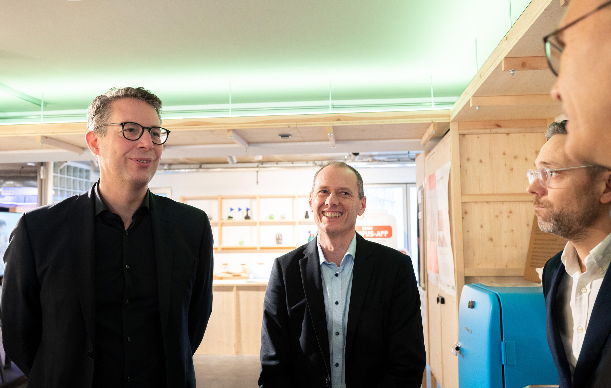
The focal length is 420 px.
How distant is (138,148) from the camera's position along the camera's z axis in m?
1.59

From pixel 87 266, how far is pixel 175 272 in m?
0.31

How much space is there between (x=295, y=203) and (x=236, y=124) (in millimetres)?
6930

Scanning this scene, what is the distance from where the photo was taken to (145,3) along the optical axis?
267 cm

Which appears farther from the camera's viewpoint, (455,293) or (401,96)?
(401,96)

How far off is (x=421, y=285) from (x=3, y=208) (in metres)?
9.75

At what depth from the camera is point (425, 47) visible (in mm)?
3412

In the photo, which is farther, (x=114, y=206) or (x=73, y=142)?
(x=73, y=142)

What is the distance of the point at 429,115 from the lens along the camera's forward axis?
333 cm

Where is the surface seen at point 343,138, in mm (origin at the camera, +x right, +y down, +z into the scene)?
(358, -526, 3987)

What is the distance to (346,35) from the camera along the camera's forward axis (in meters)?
3.19

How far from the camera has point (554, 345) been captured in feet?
5.13

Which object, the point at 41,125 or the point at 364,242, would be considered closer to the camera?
the point at 364,242

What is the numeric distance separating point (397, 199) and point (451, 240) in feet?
24.3

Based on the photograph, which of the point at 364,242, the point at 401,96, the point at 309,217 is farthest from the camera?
the point at 309,217

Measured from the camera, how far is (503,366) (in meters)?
2.34

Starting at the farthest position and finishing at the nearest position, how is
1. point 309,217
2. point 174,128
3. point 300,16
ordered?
point 309,217
point 174,128
point 300,16

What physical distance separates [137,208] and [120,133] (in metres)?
0.31

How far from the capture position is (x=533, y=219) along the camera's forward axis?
123 inches

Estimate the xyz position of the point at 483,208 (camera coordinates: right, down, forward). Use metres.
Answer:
(1.35, 0.11, 3.21)

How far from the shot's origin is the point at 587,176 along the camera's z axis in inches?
61.3

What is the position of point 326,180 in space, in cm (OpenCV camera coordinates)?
(10, -6, 197)

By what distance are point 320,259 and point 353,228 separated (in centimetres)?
24
